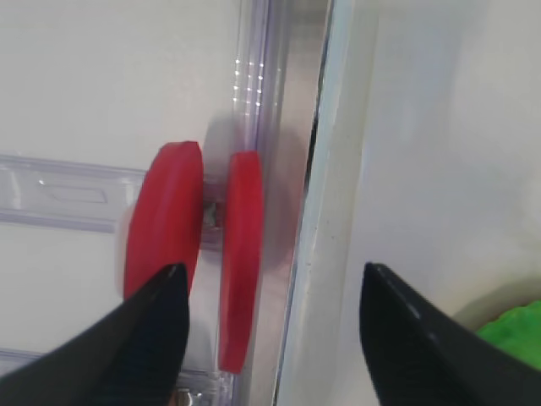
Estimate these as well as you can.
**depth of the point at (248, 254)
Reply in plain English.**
From the viewpoint of this photo, the point at (248, 254) is 12.0 centimetres away.

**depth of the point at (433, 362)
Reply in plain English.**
From the viewpoint of this photo, the point at (433, 362) is 7.2 centimetres away.

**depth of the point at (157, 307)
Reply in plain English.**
From the viewpoint of this photo, the point at (157, 307) is 9.3 centimetres away.

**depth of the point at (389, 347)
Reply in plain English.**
From the viewpoint of this photo, the point at (389, 347) is 9.5 centimetres away.

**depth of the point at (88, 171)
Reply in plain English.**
From the viewpoint of this photo, the point at (88, 171) is 20.2 centimetres away.

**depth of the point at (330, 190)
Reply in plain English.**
From the viewpoint of this photo, the point at (330, 190) is 20.0 centimetres away.

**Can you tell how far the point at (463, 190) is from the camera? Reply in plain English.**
The point at (463, 190) appears at a camera distance of 19.7 centimetres.

